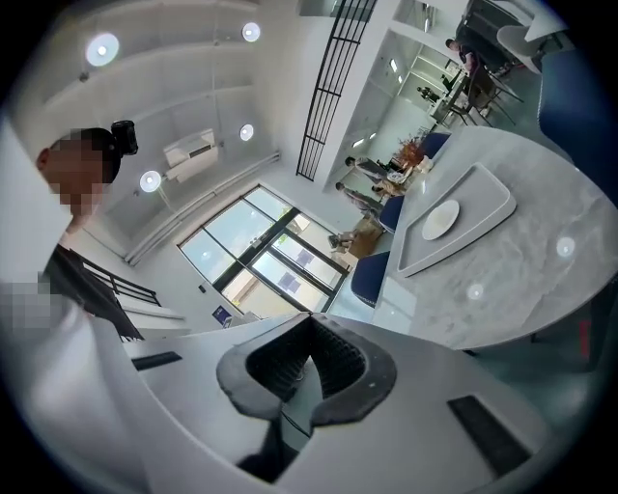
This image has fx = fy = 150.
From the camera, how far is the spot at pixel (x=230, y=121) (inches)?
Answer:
123.0
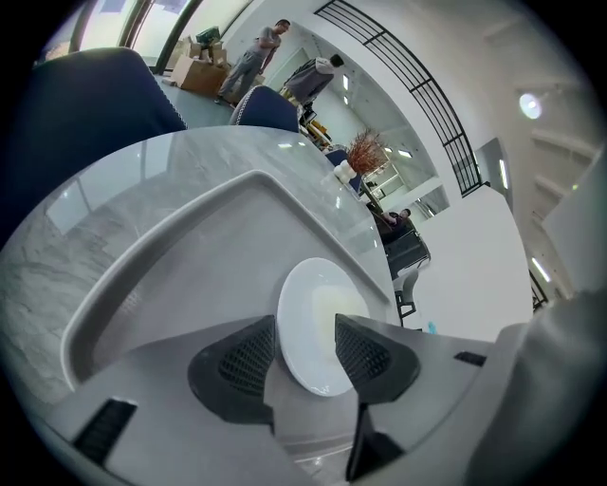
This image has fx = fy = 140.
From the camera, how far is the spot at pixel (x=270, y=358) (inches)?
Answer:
3.7
